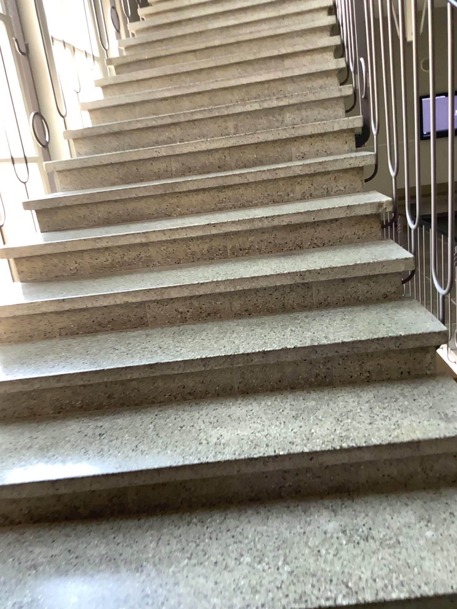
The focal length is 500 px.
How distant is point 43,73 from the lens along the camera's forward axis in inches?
128

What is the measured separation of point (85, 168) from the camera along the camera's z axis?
269 centimetres

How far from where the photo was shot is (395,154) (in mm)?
1893

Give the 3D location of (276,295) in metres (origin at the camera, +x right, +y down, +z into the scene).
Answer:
(0.17, -0.01, 1.80)

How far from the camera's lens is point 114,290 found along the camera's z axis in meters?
1.89

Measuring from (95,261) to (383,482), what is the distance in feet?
4.60

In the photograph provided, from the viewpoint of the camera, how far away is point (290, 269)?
1840mm

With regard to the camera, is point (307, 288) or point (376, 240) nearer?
point (307, 288)

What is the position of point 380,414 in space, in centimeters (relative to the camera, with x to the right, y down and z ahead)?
(42, 32, 137)

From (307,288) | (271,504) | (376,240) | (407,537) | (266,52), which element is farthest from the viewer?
(266,52)

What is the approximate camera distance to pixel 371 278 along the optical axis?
1.80 metres

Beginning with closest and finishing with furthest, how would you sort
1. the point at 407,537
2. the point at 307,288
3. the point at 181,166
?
the point at 407,537 → the point at 307,288 → the point at 181,166

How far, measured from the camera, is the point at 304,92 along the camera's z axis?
288 cm

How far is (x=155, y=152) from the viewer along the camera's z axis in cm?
266

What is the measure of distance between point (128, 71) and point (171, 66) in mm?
507

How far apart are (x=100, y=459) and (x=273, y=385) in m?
0.56

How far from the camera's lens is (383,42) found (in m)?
1.84

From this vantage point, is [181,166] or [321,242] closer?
[321,242]

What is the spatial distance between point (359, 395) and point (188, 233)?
0.96 metres

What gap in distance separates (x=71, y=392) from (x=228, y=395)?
1.64 feet

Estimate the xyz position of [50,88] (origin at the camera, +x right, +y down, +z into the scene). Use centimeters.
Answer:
(-117, -138, 331)

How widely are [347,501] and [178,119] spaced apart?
2299mm

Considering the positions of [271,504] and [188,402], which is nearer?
[271,504]
